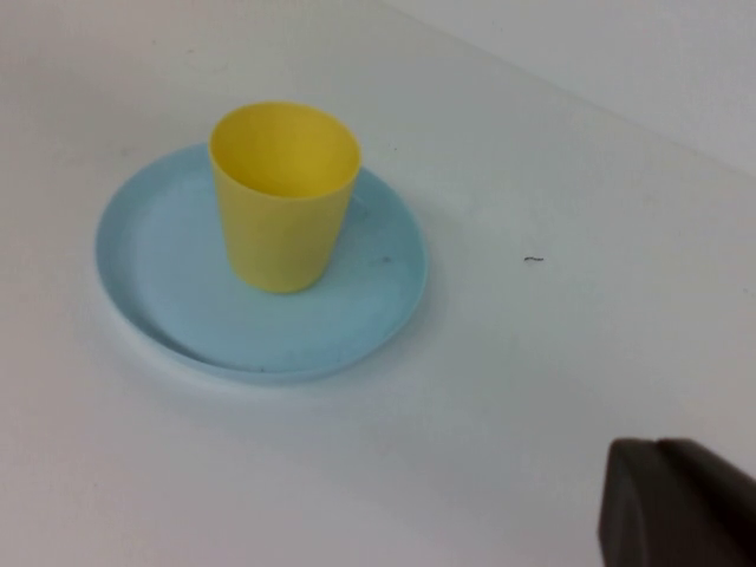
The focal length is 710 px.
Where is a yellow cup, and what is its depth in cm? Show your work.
Position in the image: (285, 158)
Edge pixels: (275, 101), (308, 286)
Apparent span = √((308 − 275)² + (286 − 101)²) = 188 px
Physical span ≈ 10.3 cm
Depth = focal length × physical span / apparent span = 710 × 10.3 / 188 = 38.9 cm
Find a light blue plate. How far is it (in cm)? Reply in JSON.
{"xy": [167, 277], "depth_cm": 40.4}
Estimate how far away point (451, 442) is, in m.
0.370
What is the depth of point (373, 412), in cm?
37.4
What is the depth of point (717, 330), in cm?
44.7
